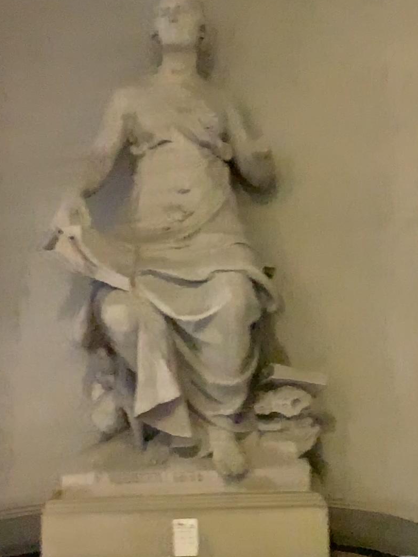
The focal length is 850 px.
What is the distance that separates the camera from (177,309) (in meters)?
4.75

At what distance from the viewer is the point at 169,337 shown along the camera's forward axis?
188 inches

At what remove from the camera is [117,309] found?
190 inches

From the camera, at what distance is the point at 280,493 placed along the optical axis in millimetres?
4846

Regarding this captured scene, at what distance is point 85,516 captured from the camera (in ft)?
15.8

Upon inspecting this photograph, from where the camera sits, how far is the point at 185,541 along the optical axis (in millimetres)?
4858

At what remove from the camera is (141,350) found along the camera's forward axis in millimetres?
4771

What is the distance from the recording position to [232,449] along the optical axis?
16.3 feet

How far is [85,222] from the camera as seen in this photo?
4917 mm
